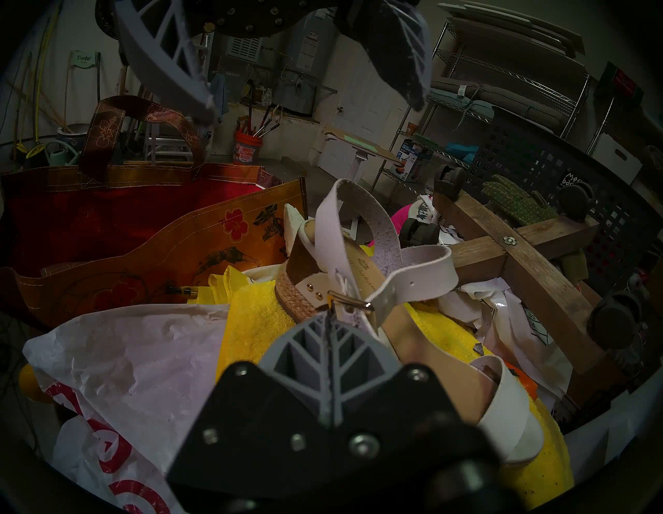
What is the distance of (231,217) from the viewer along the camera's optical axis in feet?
0.913

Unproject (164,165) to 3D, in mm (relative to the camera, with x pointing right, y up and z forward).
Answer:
(-240, 124, 343)

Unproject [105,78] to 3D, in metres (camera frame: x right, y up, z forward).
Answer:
(-1.770, 1.360, 1.520)

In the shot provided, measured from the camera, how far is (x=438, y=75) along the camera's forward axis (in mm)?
2051

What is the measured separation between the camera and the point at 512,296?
26.7cm

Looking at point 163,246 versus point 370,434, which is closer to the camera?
point 370,434

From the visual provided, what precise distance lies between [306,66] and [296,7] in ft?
11.270

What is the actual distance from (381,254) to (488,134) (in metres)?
0.583

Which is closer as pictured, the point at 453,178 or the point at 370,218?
the point at 370,218

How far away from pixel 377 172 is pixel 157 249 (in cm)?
267.2

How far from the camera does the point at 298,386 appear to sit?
69mm

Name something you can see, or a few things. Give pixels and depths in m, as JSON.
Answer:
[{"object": "metal buckle", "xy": [352, 304], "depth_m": 0.113}, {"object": "wooden caster cross", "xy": [520, 265], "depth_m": 0.257}]

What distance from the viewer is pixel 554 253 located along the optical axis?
11.55 inches

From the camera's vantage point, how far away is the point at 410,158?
216.9 centimetres

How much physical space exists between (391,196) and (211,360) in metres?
2.699

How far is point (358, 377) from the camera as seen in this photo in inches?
3.16

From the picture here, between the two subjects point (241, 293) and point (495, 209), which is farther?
point (495, 209)

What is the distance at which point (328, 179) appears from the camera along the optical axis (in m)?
3.170
